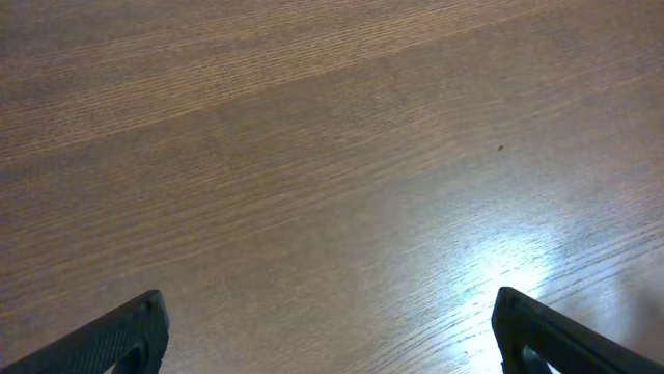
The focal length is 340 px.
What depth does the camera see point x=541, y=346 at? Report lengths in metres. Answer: 0.075 metres
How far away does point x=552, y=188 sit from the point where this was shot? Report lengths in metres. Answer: 0.324 metres
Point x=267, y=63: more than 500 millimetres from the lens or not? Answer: no
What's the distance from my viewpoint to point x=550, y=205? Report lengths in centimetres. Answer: 32.3 centimetres
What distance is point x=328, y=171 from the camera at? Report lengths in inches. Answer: 10.9 inches
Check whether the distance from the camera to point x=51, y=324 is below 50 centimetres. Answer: yes
